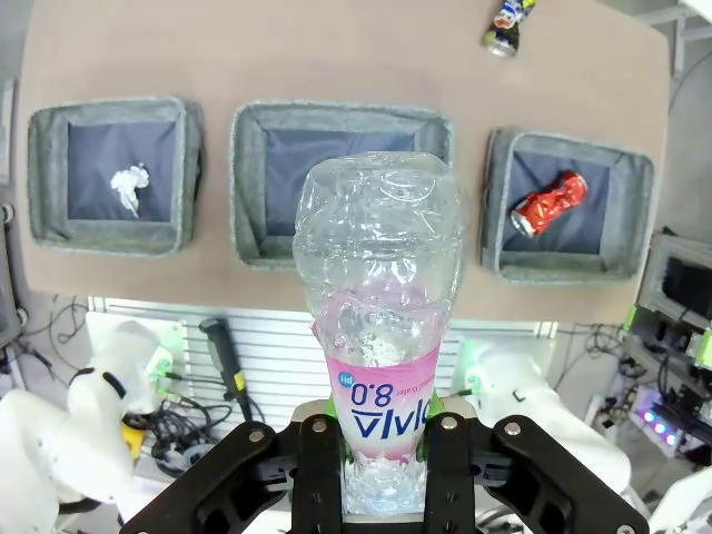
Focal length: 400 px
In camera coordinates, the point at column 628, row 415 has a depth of 1911 mm.
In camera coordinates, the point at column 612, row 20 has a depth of 513 mm.
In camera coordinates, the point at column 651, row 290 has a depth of 1546 mm.
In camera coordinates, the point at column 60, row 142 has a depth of 509 mm.
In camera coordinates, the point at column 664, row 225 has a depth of 1591 mm.
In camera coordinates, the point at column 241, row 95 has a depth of 530 mm.
